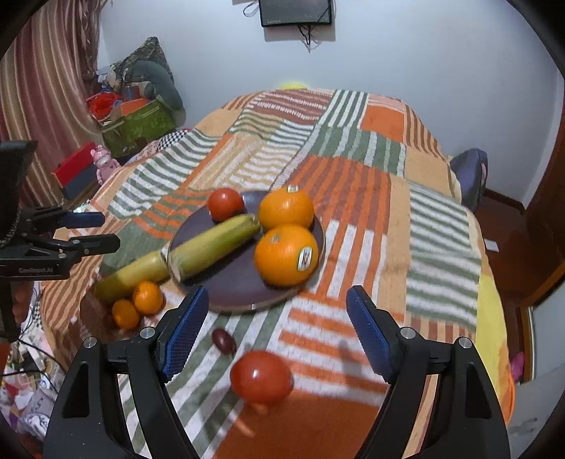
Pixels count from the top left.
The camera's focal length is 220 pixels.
Q: I'd like to know how much farther pixel (318, 104) is than the plate at (247, 290) from where the camera is.
A: ~305 millimetres
Q: Which one is deeper in the image, pixel (213, 201) or pixel (114, 111)?
A: pixel (114, 111)
Q: Depth difference? pixel (306, 209) vs. pixel (327, 363).
A: ~74 millimetres
Q: What distance separates pixel (206, 376) from the camera?
A: ~153 millimetres
Q: Report the point-to-point distance between the plate at (247, 290) and pixel (213, 201).
A: ~129 millimetres
Q: Please tell me the depth of pixel (138, 321) as seen from the camera.
A: ~195 millimetres
